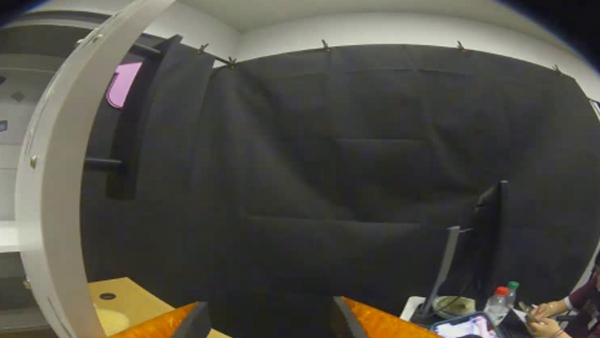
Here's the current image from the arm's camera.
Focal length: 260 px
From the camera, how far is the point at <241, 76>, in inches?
51.8

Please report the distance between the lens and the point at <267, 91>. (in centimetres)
124.5

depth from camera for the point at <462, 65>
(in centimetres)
99.8

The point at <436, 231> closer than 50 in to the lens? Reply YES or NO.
YES.

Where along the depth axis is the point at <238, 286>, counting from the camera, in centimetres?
104.0

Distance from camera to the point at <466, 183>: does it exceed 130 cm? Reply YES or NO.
NO.

